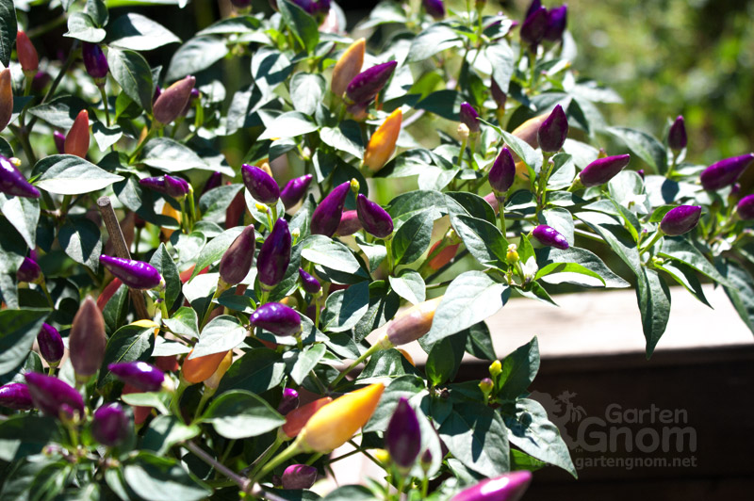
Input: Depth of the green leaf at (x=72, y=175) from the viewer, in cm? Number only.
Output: 43.7
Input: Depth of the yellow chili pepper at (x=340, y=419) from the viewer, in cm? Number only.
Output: 38.5
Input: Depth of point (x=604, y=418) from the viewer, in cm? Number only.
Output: 62.9
